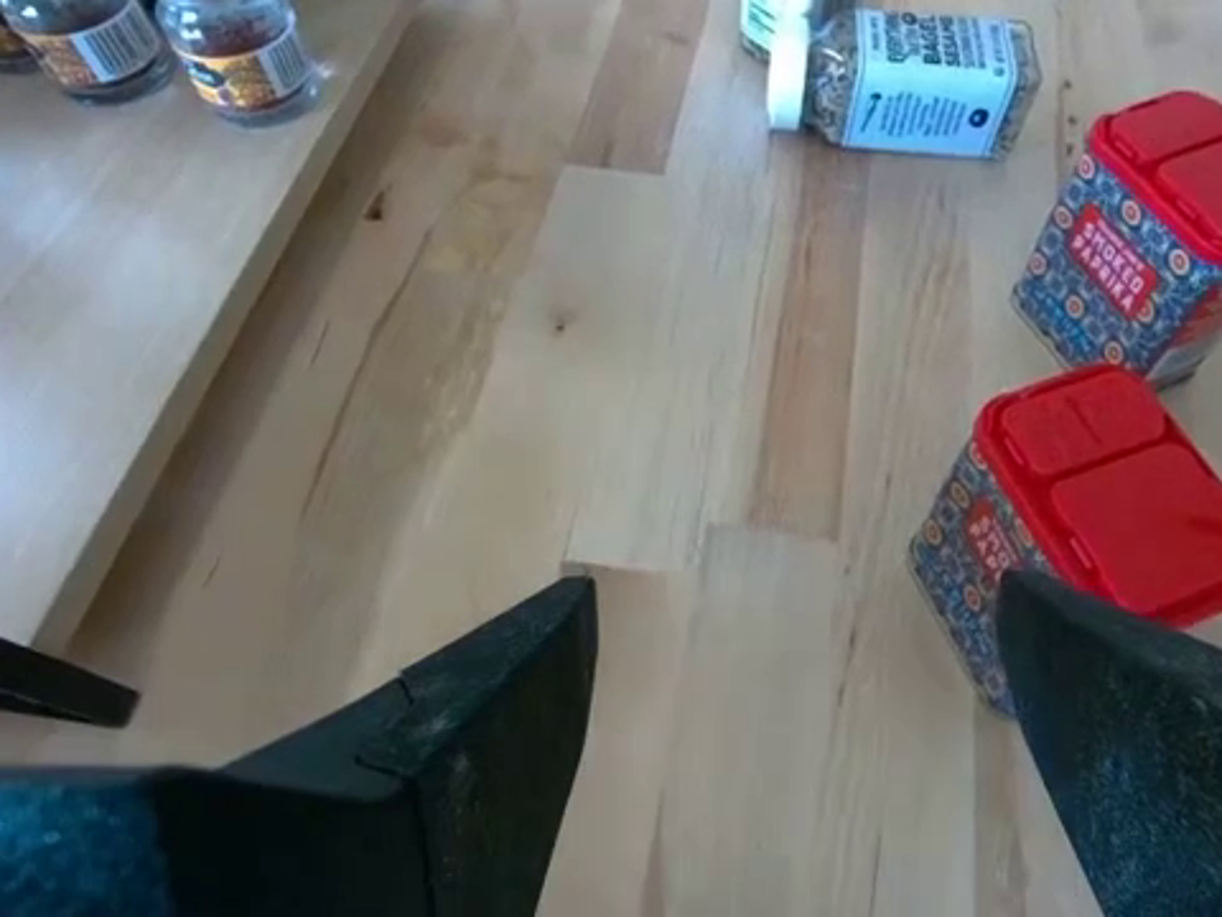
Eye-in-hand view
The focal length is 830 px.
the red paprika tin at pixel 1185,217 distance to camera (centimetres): 23.9
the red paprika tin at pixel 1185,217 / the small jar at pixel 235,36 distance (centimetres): 30.8
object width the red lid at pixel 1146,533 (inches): 2.5
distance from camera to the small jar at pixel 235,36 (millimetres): 274
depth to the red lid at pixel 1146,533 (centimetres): 18.6
